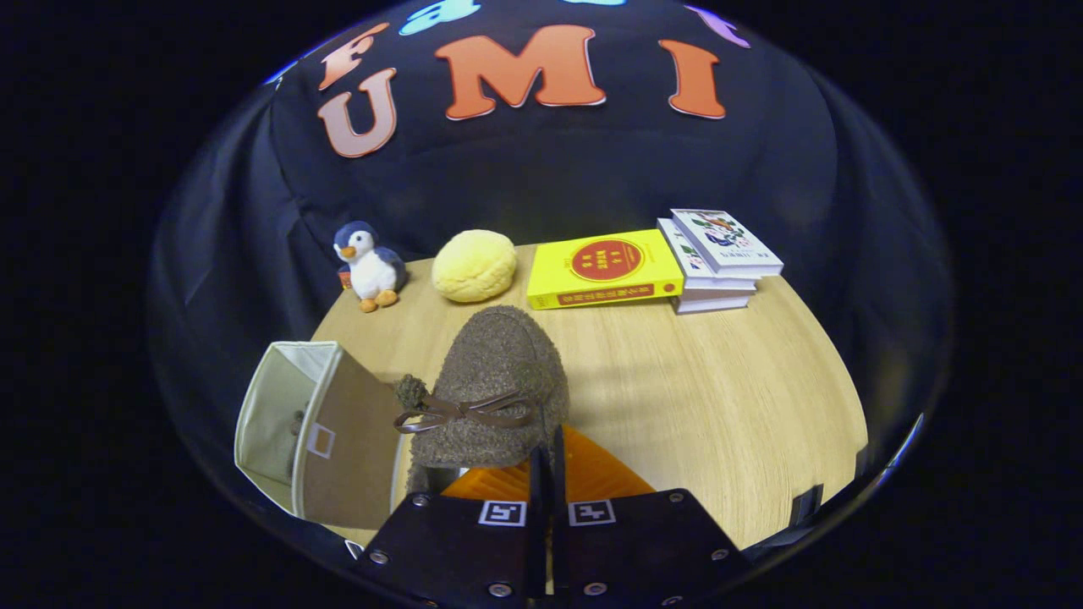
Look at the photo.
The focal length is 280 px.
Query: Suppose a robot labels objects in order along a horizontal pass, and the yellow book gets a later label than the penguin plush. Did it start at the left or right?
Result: Left
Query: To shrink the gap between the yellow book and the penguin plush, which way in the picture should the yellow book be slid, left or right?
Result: Left
